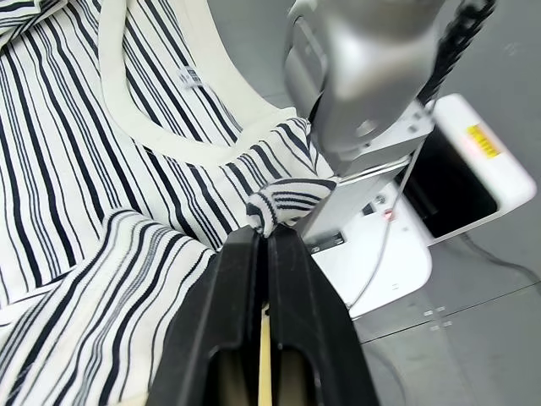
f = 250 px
I'd like to know which is nearer the camera: point x=324, y=282 or point x=302, y=184.

Of point x=324, y=282 and point x=302, y=184, the camera is closer to point x=324, y=282.

How far does the camera sit from point x=280, y=188?

From the viewpoint of this photo, point x=280, y=188 is 90mm away.

Which of point x=363, y=96 or point x=220, y=266 is the shorter distance from the camera?

Measured from the camera, the closer of point x=363, y=96 and point x=220, y=266 is point x=220, y=266.

In this picture, how far from the camera is point x=286, y=247?

Relative to the camera, point x=286, y=247 sits at a depth of 74mm.

How far back from the lens is point x=243, y=280?

The camera sees point x=243, y=280 at a depth of 64mm.

